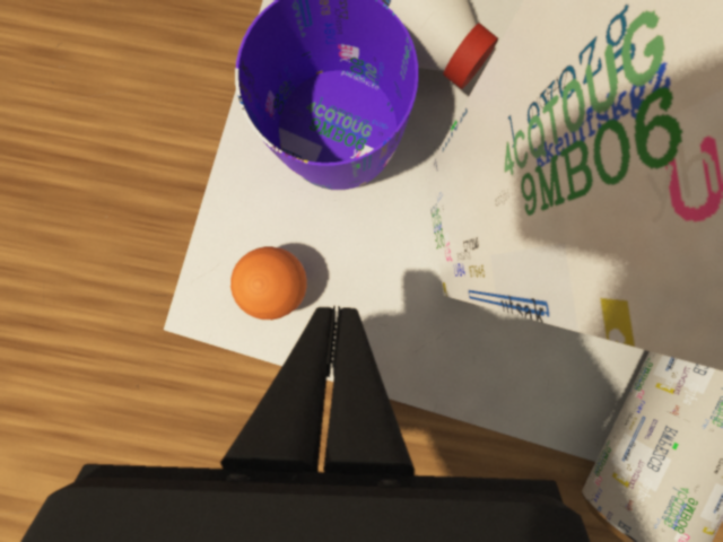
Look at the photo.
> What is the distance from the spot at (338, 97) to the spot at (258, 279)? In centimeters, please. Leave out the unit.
12.5
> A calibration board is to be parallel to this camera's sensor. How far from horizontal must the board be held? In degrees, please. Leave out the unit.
1
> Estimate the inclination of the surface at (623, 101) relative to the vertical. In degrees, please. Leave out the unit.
0
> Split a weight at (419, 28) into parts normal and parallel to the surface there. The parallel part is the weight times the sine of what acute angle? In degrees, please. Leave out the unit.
50
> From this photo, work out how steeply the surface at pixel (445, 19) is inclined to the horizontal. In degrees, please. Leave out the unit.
30
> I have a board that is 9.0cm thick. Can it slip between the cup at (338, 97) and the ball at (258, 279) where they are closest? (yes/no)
no
